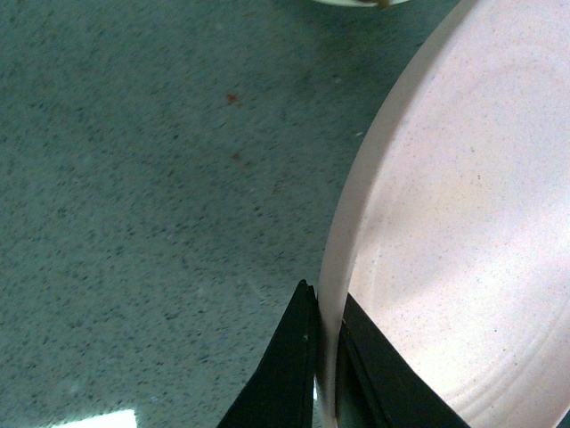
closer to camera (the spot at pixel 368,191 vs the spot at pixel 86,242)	the spot at pixel 368,191
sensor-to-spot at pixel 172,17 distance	24 cm
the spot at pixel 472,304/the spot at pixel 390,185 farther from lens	the spot at pixel 472,304
